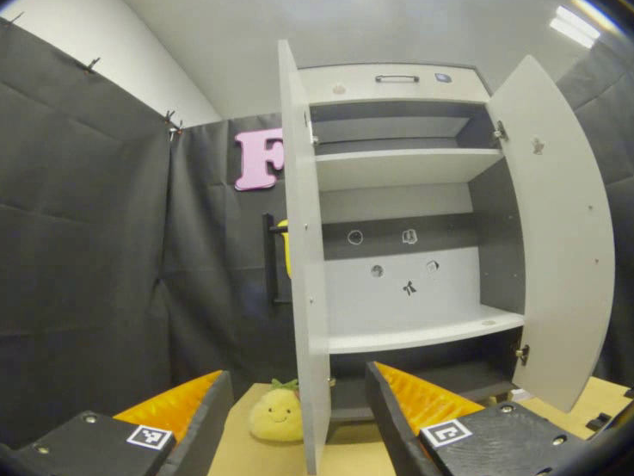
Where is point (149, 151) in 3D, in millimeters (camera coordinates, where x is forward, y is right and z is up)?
(1019, -751, 450)

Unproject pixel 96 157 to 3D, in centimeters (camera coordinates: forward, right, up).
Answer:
(71.2, -78.1, 32.8)

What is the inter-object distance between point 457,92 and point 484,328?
66.2cm

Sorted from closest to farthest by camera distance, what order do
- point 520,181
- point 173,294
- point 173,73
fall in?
1. point 520,181
2. point 173,294
3. point 173,73

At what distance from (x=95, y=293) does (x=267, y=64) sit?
7.779 feet

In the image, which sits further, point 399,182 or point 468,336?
point 399,182

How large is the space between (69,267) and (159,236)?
483 mm

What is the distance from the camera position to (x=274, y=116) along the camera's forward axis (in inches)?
47.50

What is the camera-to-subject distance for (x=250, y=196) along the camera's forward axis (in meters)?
1.114

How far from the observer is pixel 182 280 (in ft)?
3.435

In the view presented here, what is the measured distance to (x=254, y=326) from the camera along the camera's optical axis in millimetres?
1049

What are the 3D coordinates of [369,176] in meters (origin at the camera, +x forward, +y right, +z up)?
(0.721, 0.144, 0.190)

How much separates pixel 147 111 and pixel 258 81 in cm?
159.1

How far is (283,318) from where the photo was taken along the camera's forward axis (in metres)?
1.046

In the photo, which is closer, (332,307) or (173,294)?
(332,307)

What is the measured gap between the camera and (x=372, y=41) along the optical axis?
167.8 centimetres

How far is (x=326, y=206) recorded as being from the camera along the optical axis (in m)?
0.856

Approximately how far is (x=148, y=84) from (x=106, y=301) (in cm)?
160.2

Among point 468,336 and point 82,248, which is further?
point 82,248

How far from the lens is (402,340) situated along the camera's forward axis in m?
0.530

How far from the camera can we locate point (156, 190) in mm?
1049

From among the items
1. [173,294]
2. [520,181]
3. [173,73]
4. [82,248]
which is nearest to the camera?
[520,181]

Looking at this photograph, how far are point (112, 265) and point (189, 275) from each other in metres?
0.347
